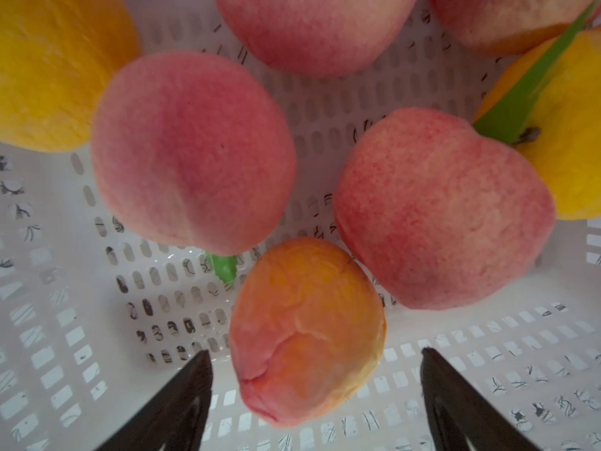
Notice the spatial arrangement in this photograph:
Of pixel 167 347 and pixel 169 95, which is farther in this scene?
pixel 167 347

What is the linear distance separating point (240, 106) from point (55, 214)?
0.400 feet

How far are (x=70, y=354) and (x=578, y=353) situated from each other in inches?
10.06

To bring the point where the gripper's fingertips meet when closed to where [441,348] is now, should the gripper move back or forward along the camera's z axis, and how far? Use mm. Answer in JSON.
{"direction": "forward", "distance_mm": 53}

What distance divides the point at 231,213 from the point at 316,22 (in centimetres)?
5.8

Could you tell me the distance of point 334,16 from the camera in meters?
0.071

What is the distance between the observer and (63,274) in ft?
0.432

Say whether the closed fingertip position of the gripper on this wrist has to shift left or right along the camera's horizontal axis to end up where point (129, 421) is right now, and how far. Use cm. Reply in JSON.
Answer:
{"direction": "left", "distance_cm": 5.0}

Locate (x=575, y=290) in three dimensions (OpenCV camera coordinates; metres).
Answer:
(0.171, 0.038, 0.147)

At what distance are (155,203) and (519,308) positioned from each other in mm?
204

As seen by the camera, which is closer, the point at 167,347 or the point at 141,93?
the point at 141,93

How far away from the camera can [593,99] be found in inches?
2.94

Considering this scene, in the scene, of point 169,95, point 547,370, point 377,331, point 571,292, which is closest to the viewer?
point 169,95

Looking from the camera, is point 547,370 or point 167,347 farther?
point 167,347

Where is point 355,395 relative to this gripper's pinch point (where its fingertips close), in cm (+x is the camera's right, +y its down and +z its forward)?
(2.4, 3.8, 4.3)

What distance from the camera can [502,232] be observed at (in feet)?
0.231

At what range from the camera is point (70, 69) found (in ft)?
0.277

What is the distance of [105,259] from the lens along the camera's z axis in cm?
14.7

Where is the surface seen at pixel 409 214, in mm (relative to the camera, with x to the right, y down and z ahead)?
(34, -3, 77)

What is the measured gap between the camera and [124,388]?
0.155 m

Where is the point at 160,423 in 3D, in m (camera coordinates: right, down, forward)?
(-0.036, 0.048, 0.069)

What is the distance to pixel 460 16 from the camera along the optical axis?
9.5 centimetres

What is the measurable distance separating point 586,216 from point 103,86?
18.4 centimetres

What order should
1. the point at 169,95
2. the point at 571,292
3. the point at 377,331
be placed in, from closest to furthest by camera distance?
the point at 169,95
the point at 377,331
the point at 571,292

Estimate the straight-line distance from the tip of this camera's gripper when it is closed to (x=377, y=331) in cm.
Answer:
2.6

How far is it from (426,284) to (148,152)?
0.299ft

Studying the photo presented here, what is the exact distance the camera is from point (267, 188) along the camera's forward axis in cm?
8.3
